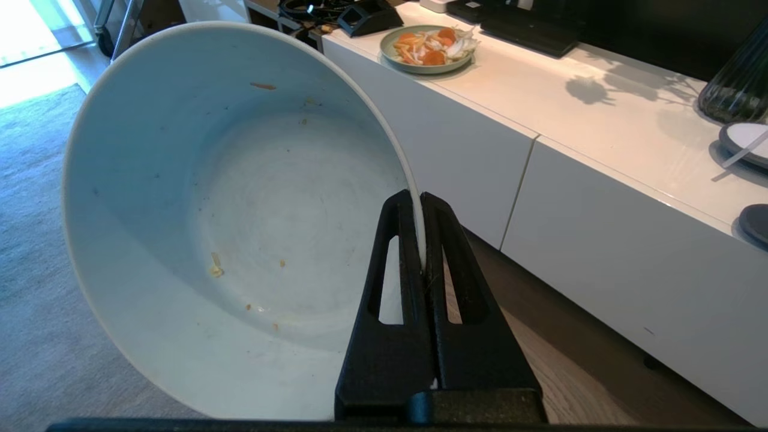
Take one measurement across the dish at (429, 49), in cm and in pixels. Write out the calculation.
Physical size ≈ 19.0 cm
Edges: (381, 49), (474, 49)
Apparent size = 474 − 381 = 93 px
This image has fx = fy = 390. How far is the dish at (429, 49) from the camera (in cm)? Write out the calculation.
Depth = focal length × physical size ÷ apparent size = 390 × 19.0 ÷ 93 = 79.7 cm
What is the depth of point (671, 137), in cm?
61.7
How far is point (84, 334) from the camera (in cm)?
84.9
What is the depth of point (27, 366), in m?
0.802
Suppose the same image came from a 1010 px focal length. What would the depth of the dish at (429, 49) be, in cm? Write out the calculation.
Depth = focal length × physical size ÷ apparent size = 1010 × 19.0 ÷ 93 = 206.3 cm
